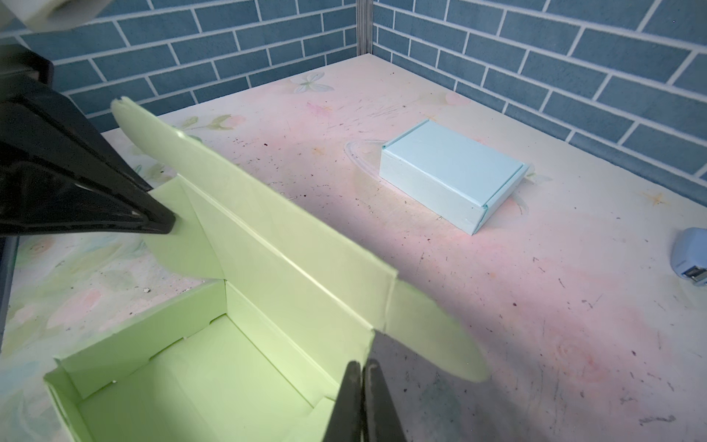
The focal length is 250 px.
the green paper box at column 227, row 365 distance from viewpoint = 20.7cm
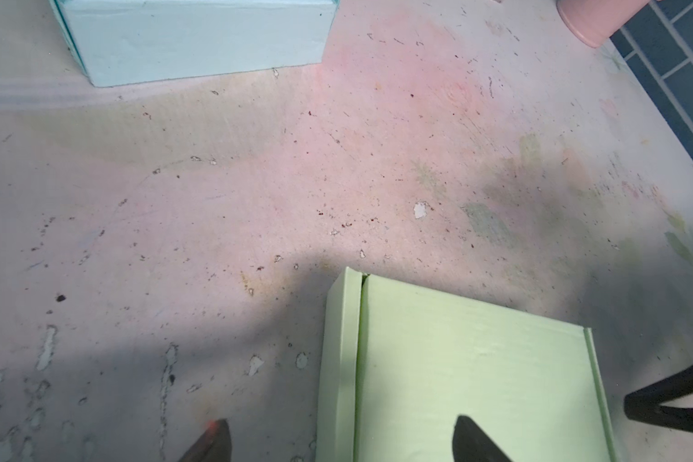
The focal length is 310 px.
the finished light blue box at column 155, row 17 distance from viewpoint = 15.6cm
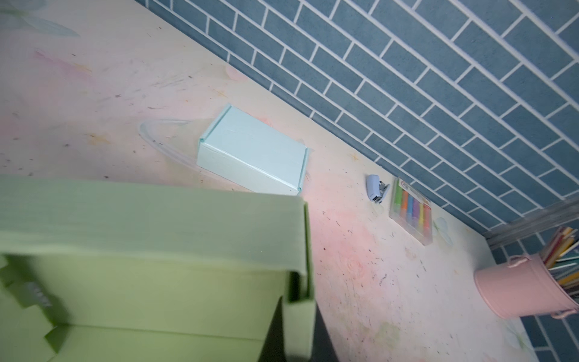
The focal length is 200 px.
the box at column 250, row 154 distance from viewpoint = 29.6cm
